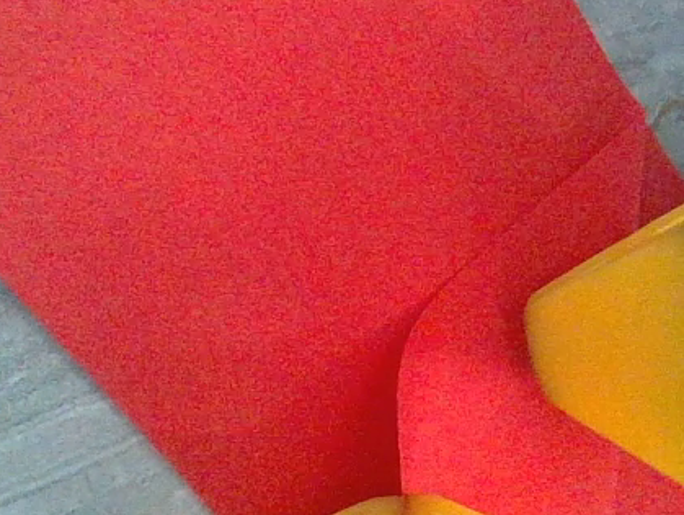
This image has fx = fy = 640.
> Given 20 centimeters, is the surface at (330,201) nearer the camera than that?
yes
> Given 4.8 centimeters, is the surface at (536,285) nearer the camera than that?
no
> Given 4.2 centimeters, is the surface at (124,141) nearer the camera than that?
no
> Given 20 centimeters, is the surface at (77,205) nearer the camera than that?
yes
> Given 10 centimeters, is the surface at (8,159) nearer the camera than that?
yes
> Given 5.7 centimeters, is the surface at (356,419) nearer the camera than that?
no
